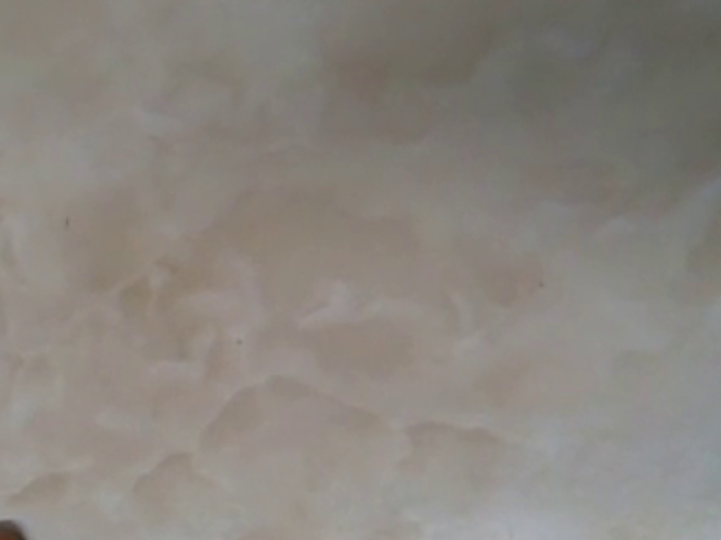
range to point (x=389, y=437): 17 cm
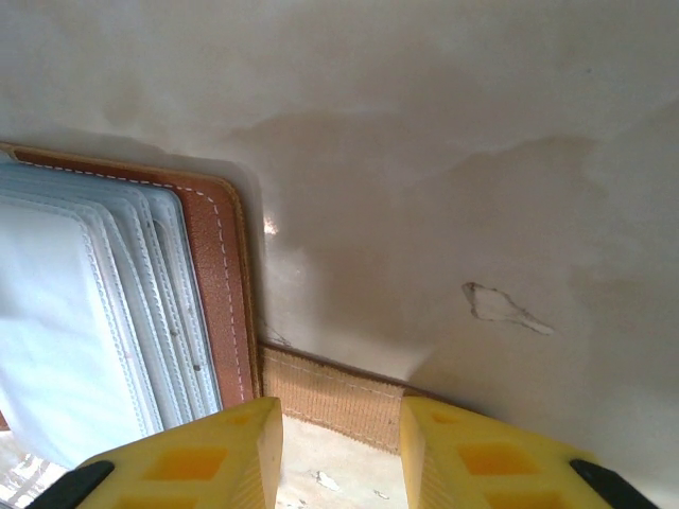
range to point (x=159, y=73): 7 cm
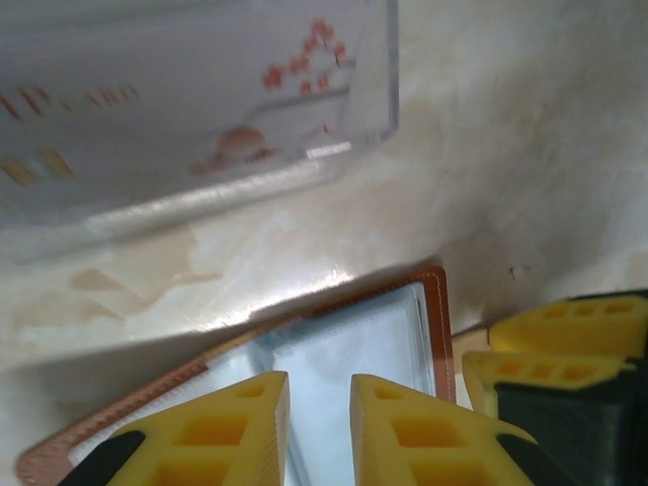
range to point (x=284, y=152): 12 cm
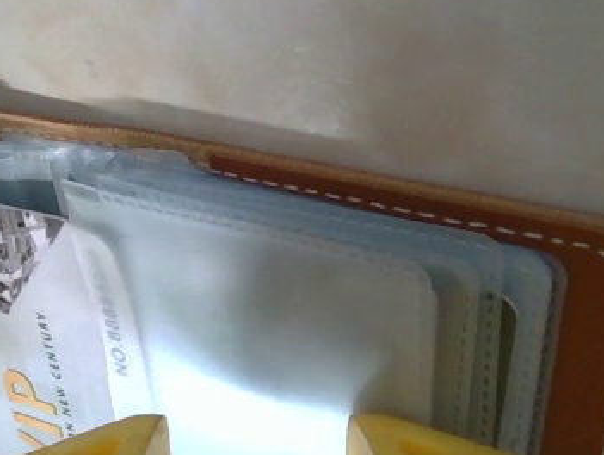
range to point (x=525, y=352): 8 cm
